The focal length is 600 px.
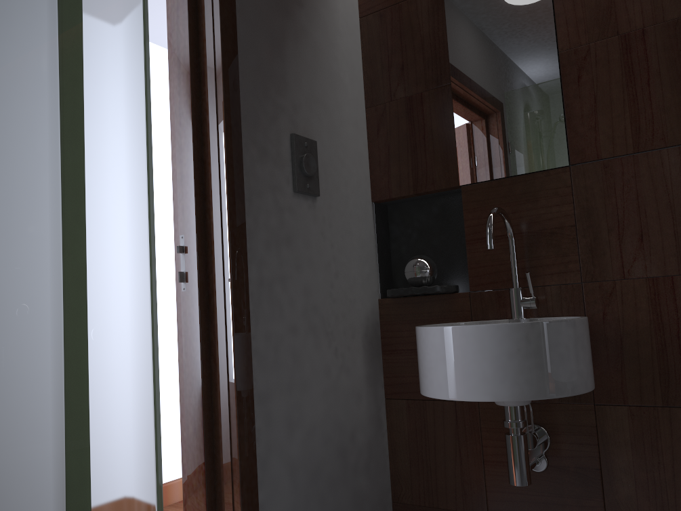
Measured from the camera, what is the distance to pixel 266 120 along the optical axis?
5.16ft

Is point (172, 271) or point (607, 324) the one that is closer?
point (607, 324)

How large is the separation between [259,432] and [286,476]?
156 millimetres

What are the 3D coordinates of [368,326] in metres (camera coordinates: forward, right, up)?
(1.88, 0.09, -0.22)

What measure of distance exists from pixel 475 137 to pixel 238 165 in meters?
0.73

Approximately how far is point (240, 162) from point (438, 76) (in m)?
0.75

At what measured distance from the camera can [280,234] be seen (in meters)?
1.57

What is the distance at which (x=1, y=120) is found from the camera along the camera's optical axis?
0.82 ft

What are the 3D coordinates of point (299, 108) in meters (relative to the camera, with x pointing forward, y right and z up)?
(1.70, -0.12, 0.42)

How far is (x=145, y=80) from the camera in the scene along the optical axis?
31 centimetres

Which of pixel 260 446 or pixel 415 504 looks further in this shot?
pixel 415 504

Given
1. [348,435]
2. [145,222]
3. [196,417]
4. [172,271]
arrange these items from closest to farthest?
[145,222], [196,417], [348,435], [172,271]

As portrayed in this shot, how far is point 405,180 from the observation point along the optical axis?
1.91m

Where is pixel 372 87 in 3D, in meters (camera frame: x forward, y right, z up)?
(2.00, 0.11, 0.56)

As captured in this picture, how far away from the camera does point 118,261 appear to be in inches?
11.3

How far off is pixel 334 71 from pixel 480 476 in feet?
4.22

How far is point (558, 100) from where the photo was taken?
1.65m

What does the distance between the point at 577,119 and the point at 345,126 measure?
0.68m

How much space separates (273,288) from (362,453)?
0.61 metres

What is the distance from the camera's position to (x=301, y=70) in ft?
5.67

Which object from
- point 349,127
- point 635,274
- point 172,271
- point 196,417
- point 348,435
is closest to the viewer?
point 196,417

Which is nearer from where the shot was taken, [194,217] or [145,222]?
[145,222]

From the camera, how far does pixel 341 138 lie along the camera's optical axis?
187 centimetres
